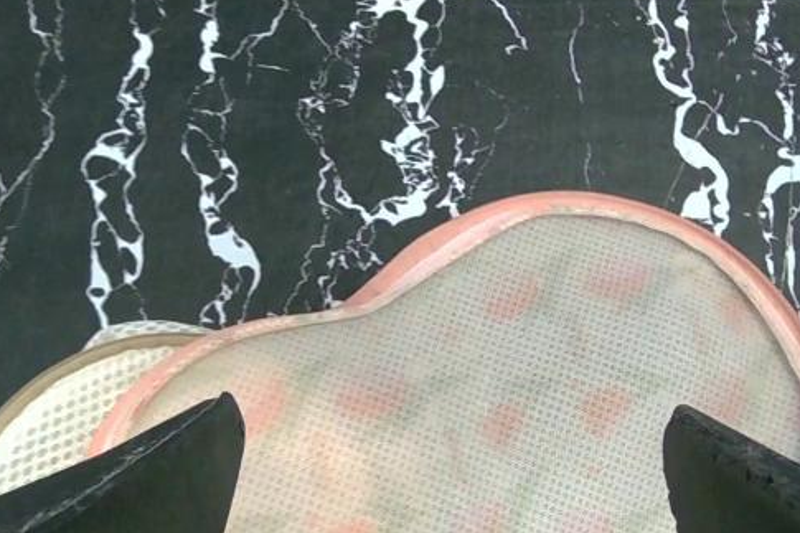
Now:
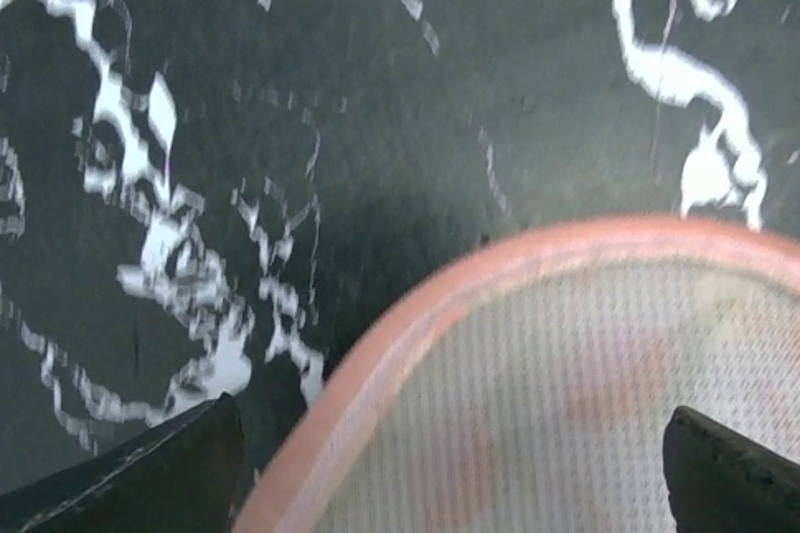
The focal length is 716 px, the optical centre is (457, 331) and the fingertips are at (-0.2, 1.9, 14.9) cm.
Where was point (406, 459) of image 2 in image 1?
[487, 273]
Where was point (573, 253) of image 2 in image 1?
[614, 210]
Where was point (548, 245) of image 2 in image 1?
[603, 201]
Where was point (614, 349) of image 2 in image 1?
[620, 265]
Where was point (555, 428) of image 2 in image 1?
[574, 291]
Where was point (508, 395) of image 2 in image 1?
[556, 266]
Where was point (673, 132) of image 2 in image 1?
[687, 179]
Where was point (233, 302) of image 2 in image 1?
[432, 174]
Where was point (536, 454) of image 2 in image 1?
[560, 299]
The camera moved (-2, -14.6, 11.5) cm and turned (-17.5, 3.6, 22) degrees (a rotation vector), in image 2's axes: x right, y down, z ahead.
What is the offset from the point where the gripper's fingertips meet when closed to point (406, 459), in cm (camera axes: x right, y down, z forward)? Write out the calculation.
Match in image 1: (487, 273)
Lens distortion: small
Corrected for the turn = (487, 273) rotated by (17.5, -3.6, -22) degrees = (374, 47)
Parallax in y = 47 - 459 = -412 px
Pixels from centre = 47 - 331 = -284 px
Depth = (focal length * move down - pixels from centre * move ahead) / parallax = (716 * (-14.6) - (-284) * 11.5) / (-412) = (-10453.6 - (-3266)) / (-412) = -7187.6 / (-412) = 17.4 cm
Right of the camera = (x - centre x) * depth / focal length = (406 - 457) * 17.4 / 716 = -1.2 cm
Down from the camera = (y - centre y) * depth / focal length = (459 - 331) * 17.4 / 716 = 3.1 cm
From the fingertips = (right, down, depth) - fingertips = (-1.2, 3.1, 17.4) - (-0.2, 1.9, 14.9) = (-1.0, 1.2, 2.5) cm
Between the fingers? no
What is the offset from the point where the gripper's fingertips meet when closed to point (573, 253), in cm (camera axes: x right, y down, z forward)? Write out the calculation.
Match in image 1: (614, 210)
Lens distortion: small
Corrected for the turn = (614, 210) rotated by (17.5, -3.6, -22) degrees = (477, -77)
Parallax in y = -77 - 253 = -330 px
Pixels from centre = -77 - 331 = -408 px
Depth = (focal length * move down - pixels from centre * move ahead) / parallax = (716 * (-14.6) - (-408) * 11.5) / (-330) = (-10453.6 - (-4692)) / (-330) = -5761.6 / (-330) = 17.5 cm
Right of the camera = (x - centre x) * depth / focal length = (573 - 457) * 17.5 / 716 = 2.8 cm
Down from the camera = (y - centre y) * depth / focal length = (253 - 331) * 17.5 / 716 = -1.9 cm
From the fingertips = (right, down, depth) - fingertips = (2.8, -1.9, 17.5) - (-0.2, 1.9, 14.9) = (3.0, -3.8, 2.6) cm
Between the fingers? no
